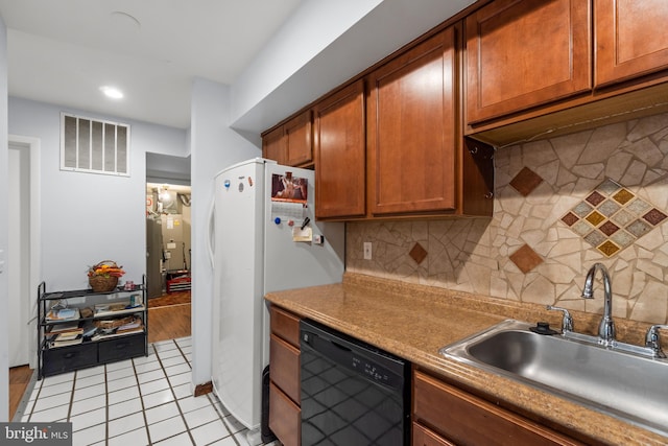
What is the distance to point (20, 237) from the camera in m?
2.81

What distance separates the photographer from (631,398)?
36.4 inches

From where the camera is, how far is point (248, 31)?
1828 mm

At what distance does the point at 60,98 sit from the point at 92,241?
1355 mm

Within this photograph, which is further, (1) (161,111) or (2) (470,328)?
(1) (161,111)

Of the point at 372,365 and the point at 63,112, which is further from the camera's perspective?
the point at 63,112

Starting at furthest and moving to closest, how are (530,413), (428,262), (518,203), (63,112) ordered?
(63,112), (428,262), (518,203), (530,413)

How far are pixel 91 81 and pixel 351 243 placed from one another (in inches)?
97.3

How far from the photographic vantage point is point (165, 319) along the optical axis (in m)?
4.25

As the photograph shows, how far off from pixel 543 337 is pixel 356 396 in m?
0.73

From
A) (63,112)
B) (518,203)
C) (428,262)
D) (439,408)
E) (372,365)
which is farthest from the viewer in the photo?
(63,112)

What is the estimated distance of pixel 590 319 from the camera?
45.2 inches

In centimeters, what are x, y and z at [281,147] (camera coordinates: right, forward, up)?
(-42, 244, 60)

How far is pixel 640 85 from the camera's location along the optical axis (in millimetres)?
847

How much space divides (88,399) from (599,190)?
3.32 metres

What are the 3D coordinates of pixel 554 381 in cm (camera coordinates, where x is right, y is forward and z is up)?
(78, 108, -56)

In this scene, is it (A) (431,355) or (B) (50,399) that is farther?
(B) (50,399)

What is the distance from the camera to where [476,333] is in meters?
1.14

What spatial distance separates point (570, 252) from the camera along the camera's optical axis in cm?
122

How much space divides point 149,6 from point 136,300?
8.90ft

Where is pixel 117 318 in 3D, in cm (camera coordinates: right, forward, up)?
(-217, 305, -95)

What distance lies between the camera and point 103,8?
5.34 feet

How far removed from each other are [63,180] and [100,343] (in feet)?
5.22
